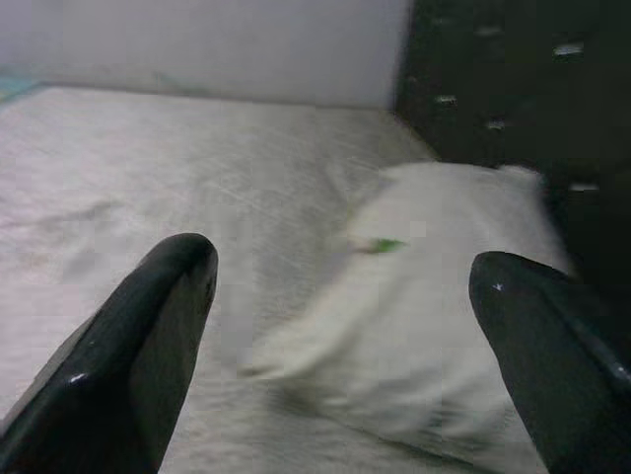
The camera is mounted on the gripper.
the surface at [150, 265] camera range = 80 millimeters
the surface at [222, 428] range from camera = 419 millimeters
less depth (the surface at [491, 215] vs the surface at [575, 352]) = the surface at [575, 352]
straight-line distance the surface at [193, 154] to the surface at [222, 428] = 726 millimeters
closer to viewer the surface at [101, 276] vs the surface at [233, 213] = the surface at [101, 276]
